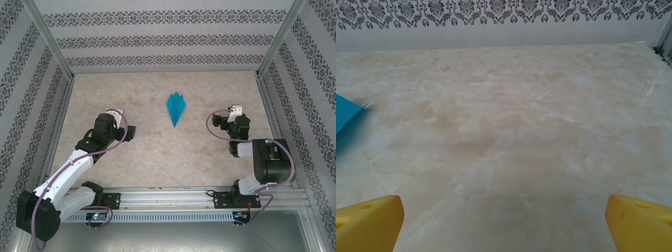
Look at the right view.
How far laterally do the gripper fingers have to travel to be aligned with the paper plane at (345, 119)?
left: 190 mm
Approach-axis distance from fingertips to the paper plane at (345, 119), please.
157 mm
